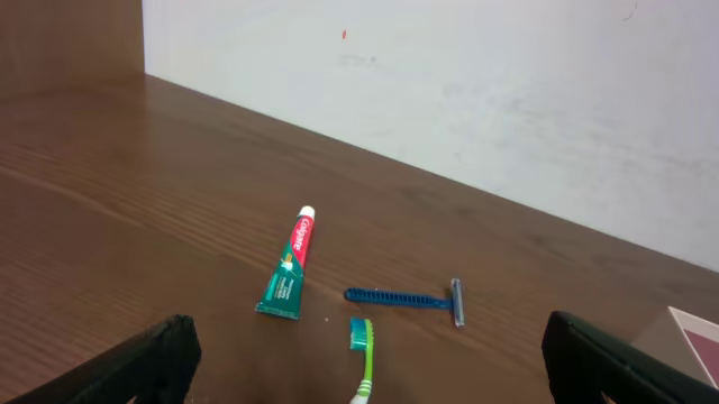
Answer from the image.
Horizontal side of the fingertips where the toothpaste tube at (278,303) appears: left
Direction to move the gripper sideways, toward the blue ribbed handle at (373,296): right.
